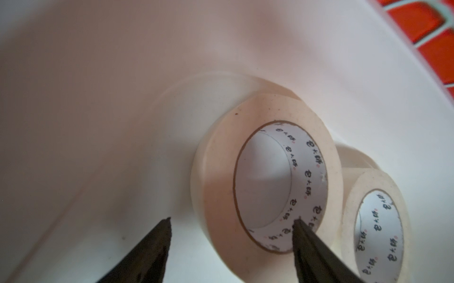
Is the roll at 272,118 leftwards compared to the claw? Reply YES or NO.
NO
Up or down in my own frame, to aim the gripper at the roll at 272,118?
up
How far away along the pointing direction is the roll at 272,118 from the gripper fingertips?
around 0.043 m
